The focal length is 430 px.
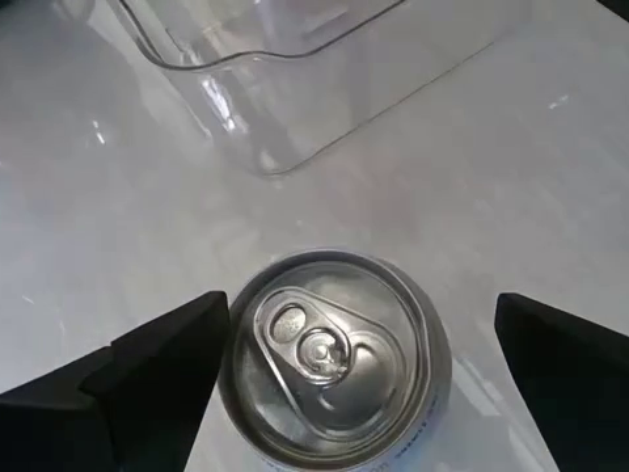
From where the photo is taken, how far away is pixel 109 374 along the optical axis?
65 millimetres

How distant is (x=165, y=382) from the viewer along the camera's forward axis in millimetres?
76

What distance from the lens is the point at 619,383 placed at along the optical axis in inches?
2.59

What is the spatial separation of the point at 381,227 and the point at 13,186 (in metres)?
0.256

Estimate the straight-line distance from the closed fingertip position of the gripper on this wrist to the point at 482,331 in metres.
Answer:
0.129

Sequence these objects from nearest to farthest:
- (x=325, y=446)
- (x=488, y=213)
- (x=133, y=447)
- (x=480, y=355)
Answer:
(x=133, y=447)
(x=325, y=446)
(x=480, y=355)
(x=488, y=213)

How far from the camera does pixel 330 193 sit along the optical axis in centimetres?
25.5

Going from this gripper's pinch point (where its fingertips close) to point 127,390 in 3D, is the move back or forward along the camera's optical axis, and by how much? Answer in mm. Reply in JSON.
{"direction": "back", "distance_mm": 44}

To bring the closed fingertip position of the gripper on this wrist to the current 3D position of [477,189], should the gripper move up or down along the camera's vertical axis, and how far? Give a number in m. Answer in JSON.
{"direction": "up", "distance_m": 0.047}

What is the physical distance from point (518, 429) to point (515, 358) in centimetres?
12.6

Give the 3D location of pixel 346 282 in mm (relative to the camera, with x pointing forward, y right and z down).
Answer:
(102, 8, 11)

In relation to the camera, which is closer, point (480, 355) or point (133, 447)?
point (133, 447)

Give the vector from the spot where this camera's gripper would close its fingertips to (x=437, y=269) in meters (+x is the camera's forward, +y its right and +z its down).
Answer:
(0.119, 0.053, -0.002)

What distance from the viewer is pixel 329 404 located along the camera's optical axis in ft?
0.308

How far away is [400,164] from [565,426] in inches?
7.59

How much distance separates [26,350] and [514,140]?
1.026 feet

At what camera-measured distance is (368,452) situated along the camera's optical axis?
88 mm

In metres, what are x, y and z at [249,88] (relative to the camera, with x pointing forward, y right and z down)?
(0.296, -0.045, -0.102)

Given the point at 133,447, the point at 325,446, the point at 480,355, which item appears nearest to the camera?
the point at 133,447

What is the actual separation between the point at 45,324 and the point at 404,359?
24.4 centimetres

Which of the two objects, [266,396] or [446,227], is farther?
[446,227]

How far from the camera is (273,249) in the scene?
9.76 inches

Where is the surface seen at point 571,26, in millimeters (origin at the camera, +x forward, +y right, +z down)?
(271, 169, -137)

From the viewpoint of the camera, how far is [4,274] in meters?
0.274

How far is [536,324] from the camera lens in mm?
88

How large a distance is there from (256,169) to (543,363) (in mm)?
214

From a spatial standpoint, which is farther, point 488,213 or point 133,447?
point 488,213
